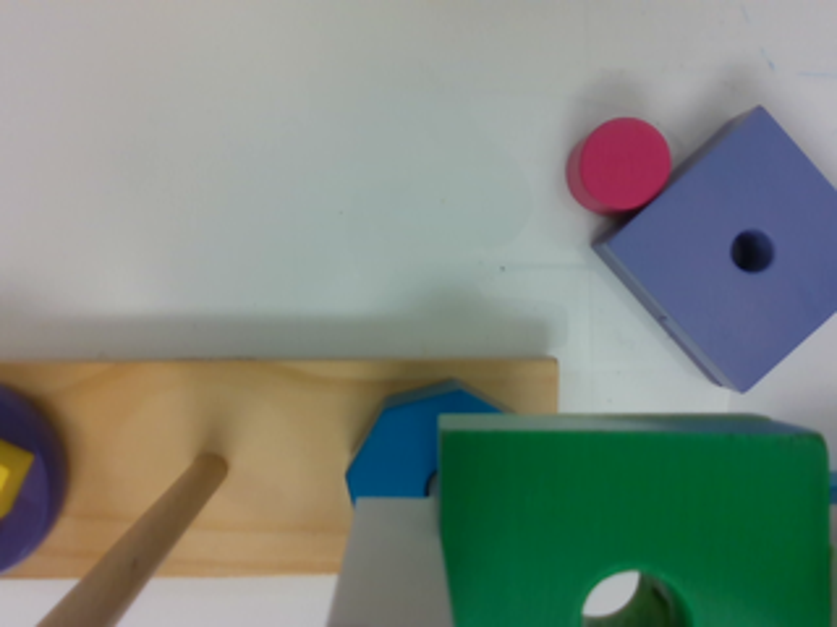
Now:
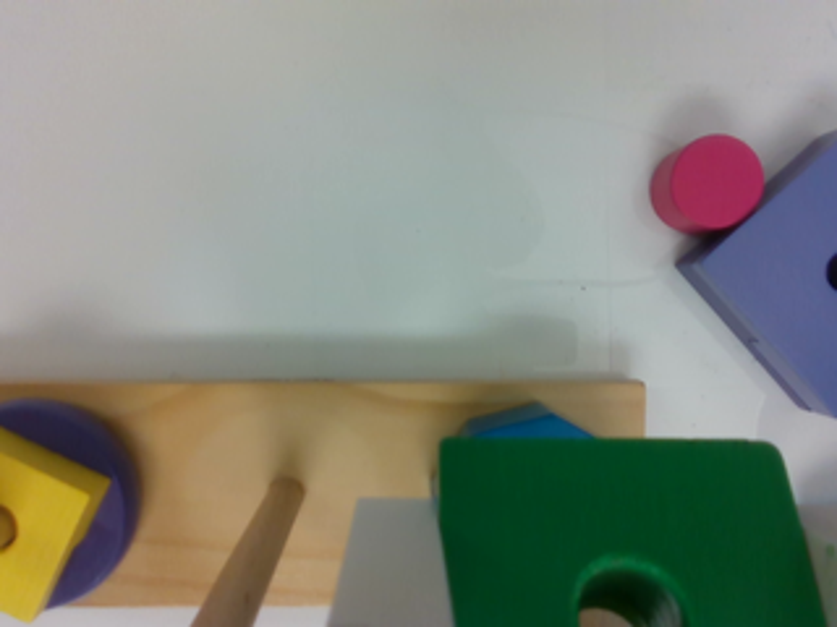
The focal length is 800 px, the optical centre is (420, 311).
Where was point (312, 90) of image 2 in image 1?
[234, 73]
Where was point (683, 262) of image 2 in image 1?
[598, 242]
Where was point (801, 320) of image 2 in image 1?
[706, 298]
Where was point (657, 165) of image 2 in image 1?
[572, 148]
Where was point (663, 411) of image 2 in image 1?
[578, 387]
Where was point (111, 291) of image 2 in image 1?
[38, 272]
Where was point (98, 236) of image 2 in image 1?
[24, 218]
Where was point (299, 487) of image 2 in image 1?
[222, 463]
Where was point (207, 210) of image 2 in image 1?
[132, 192]
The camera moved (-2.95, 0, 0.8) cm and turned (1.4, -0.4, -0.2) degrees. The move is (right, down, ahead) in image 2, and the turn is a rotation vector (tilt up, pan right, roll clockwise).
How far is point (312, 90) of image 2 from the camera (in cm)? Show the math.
Same point in image 1: (234, 73)
Lens distortion: small
With the camera's turn undone = (234, 73) rotated by (-1.4, 0.4, 0.2) degrees = (242, 94)
Shift in x = 242 - 312 = -70 px
Pixels from centre = 242 - 420 = -178 px
Depth = (focal length * move right - pixels from centre * move ahead) / shift = (800 * (-2.95) - (-178) * 0.8) / (-70) = (-2360 - (-142.4)) / (-70) = -2217.6 / (-70) = 31.7 cm
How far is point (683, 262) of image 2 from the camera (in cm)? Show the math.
Same point in image 1: (598, 242)
Lens distortion: small
With the camera's turn undone = (598, 242) rotated by (-1.4, 0.4, 0.2) degrees = (604, 262)
Shift in x = 604 - 683 = -79 px
Pixels from centre = 604 - 420 = 184 px
Depth = (focal length * move right - pixels from centre * move ahead) / shift = (800 * (-2.95) - 184 * 0.8) / (-79) = (-2360 - 147.2) / (-79) = -2507.2 / (-79) = 31.7 cm
